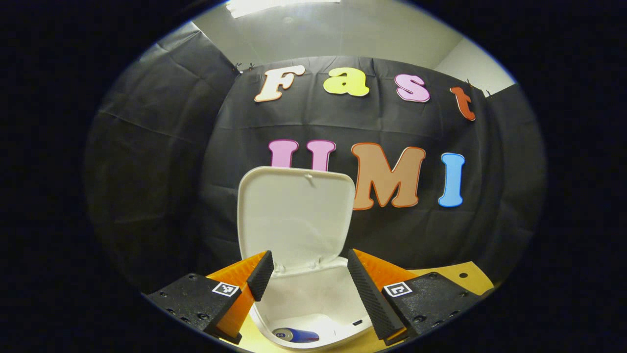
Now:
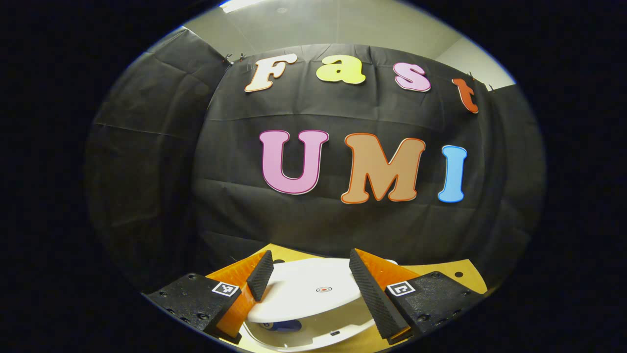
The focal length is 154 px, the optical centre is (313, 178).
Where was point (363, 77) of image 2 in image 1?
[367, 90]
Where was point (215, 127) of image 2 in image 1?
[224, 134]
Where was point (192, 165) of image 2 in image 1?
[200, 171]
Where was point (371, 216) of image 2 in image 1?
[376, 222]
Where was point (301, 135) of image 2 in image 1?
[309, 145]
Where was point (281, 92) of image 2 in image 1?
[290, 103]
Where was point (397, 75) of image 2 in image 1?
[398, 87]
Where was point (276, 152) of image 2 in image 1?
[284, 161]
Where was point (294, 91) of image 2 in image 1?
[302, 103]
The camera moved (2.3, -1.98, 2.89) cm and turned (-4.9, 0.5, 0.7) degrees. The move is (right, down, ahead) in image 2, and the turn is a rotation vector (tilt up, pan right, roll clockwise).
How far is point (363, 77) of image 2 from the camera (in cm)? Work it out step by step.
Same point in image 1: (367, 90)
Lens distortion: too large to triangulate
Depth by eye ~ 51.3 cm
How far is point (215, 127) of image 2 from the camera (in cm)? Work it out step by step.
Same point in image 1: (224, 134)
Lens distortion: too large to triangulate
Depth by eye ~ 65.5 cm
